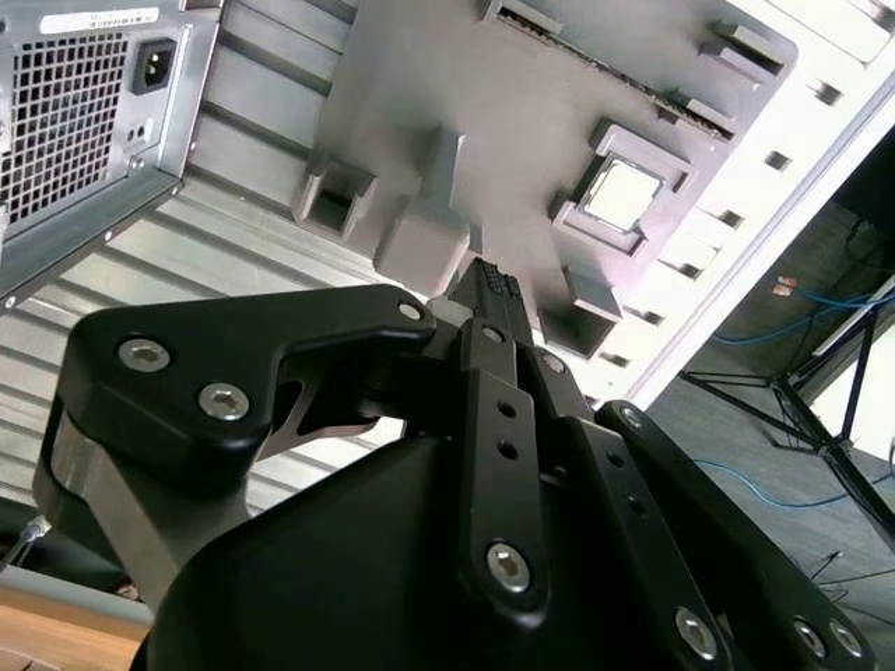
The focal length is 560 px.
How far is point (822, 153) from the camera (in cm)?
31.6
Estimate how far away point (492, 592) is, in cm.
6.0
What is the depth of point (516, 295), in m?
0.157
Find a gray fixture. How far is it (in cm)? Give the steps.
Pixel: (551, 91)
Edge pixels: (341, 58), (700, 196)
Size in the image = sqrt((700 - 341)^2 + (196 - 58)^2) = 385 px
Actual size: about 21.9 cm
Depth = focal length * actual size / size in the image = 560 * 21.9 / 385 = 31.9 cm
